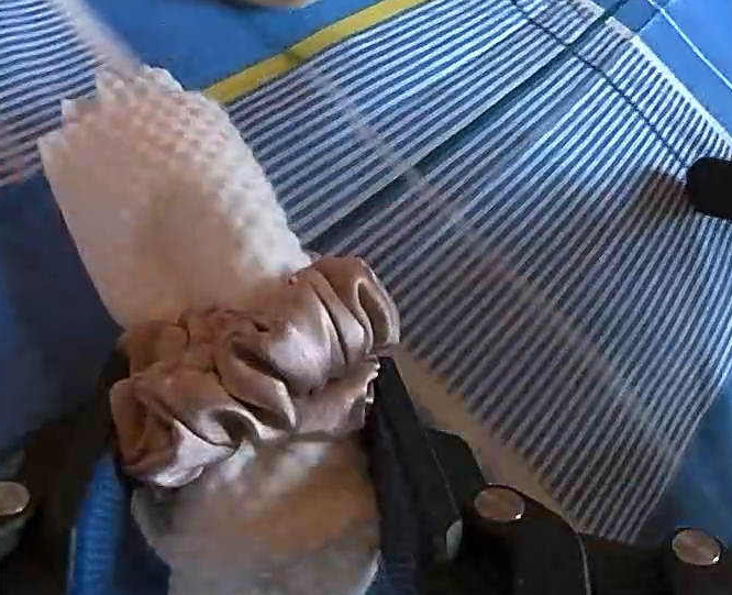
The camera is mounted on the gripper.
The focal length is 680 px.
Are the camera and the point at (172, 187) more than 7 centimeters apart? (Y/N)
Answer:
Y.
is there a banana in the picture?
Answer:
no, there's no banana in view.
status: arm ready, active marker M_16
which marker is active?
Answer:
the active marker is M_16.
What's the depth to the pink satin scrunchie at (254, 379) (cm)? Roughly is fine.
Answer:
10
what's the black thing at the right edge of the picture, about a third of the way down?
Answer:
it's a dark, rounded object that's only partly in view, and it's hard to tell what it is.
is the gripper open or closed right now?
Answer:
it's partly open, with its jaws apart on either side of what's between them.
Which of the point at (529, 110) or the surface at (157, 110) is the shorter distance from the camera?
Answer:
surface at (157, 110)
